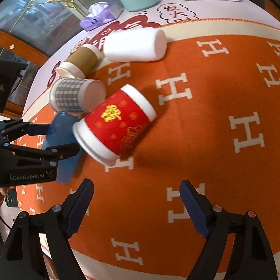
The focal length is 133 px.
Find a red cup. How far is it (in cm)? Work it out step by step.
Location: (115, 124)
Edge pixels: (86, 152), (143, 95)
Apparent span = sqrt((143 - 86)^2 + (152 - 95)^2) = 81 px
Real span: about 8.4 cm
Depth = focal length * real span / apparent span = 133 * 8.4 / 81 = 13.8 cm
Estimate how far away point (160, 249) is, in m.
0.14
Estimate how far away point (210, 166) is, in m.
0.14
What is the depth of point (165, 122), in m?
0.17
